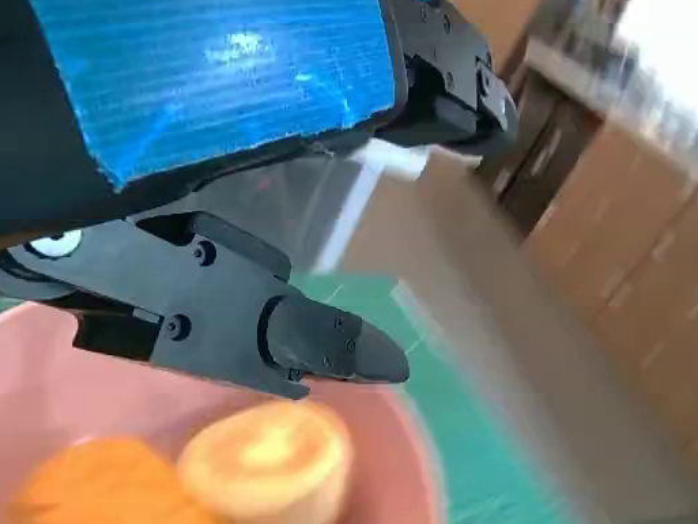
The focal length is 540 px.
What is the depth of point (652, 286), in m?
2.178
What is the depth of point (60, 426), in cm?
23.2
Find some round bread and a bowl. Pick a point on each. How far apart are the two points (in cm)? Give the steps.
Round bread: pixel (267, 471), depth ~ 23.8 cm
Bowl: pixel (410, 481), depth ~ 23.7 cm
Offset in the image plane ~ 6.4 cm
Depth offset = 23.8 - 23.7 = 0.1 cm
Distance = sqrt(offset in the image plane**2 + depth offset**2) = sqrt(6.4**2 + 0.1**2) = 6.4 cm
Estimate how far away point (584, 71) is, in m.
2.842
